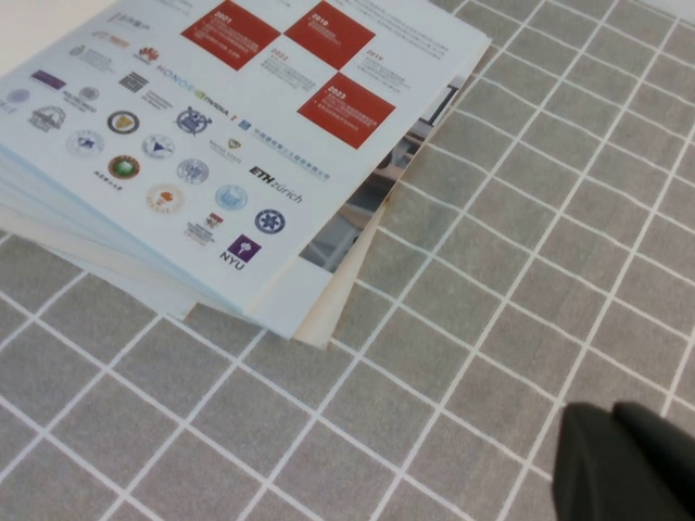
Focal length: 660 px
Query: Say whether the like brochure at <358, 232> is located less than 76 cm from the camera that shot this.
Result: Yes
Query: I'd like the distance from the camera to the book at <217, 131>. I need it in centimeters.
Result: 39.1 cm
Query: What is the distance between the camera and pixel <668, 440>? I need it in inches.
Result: 3.9 in
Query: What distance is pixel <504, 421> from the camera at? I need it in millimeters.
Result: 330 mm
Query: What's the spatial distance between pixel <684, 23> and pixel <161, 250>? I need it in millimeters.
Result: 442 mm
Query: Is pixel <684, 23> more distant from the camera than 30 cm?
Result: Yes
